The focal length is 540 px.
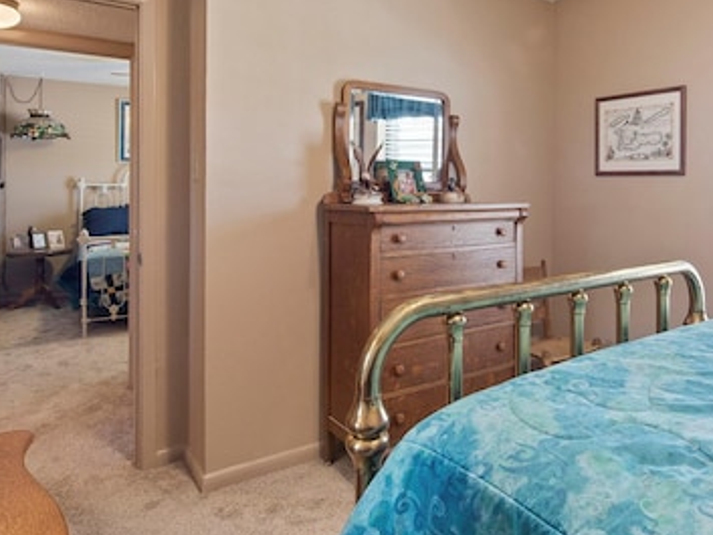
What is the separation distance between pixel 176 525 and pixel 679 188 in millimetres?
2773

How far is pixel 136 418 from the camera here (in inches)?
115

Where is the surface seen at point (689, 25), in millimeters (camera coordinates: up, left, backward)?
(1274, -1751, -2462)

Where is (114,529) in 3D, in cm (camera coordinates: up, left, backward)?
(-98, 88, -247)

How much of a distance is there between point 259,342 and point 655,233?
214 cm

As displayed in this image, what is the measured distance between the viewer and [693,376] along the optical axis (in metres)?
1.19

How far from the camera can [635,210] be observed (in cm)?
287

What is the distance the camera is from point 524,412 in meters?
1.07

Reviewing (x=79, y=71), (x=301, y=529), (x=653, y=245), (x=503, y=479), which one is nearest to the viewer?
(x=503, y=479)

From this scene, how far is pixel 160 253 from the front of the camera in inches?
110

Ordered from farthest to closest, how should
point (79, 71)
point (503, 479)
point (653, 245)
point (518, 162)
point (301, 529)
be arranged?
point (79, 71)
point (518, 162)
point (653, 245)
point (301, 529)
point (503, 479)

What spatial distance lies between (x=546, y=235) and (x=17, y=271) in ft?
19.0

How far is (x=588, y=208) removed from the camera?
318cm

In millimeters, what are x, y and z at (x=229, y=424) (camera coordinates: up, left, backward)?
(-678, 521, -2692)

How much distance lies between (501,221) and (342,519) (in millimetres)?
1482

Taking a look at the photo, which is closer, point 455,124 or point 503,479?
point 503,479

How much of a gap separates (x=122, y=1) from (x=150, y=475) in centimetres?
216

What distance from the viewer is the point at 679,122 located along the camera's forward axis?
256cm

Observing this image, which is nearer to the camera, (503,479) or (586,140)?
(503,479)

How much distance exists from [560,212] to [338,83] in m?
1.69

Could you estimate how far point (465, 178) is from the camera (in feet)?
9.86

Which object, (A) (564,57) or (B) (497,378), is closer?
(B) (497,378)

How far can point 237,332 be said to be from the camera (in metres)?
2.66
